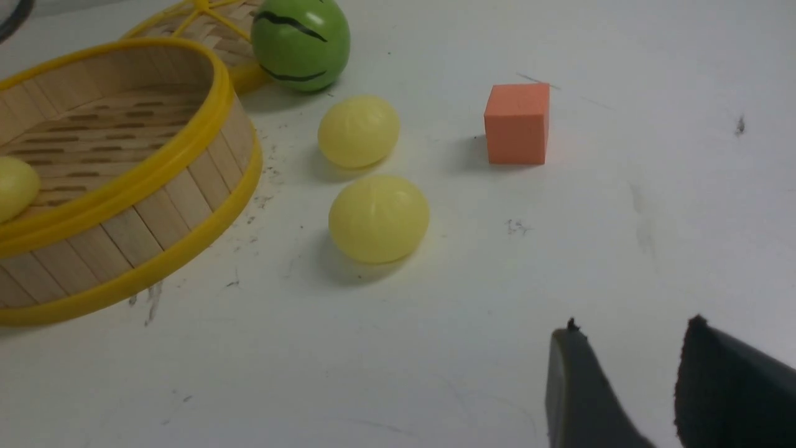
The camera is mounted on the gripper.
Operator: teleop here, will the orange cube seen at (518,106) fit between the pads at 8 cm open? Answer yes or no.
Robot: Yes.
